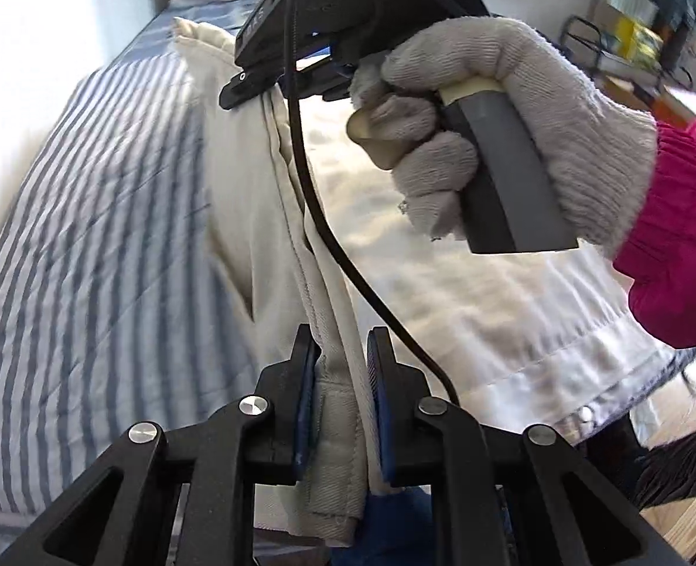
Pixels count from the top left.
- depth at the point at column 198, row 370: 24 cm
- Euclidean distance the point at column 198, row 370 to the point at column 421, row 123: 21 cm
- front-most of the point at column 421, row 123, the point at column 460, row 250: the point at column 421, row 123
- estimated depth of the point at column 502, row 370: 24 cm
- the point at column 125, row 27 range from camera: 70 cm
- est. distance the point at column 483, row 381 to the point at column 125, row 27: 117 cm
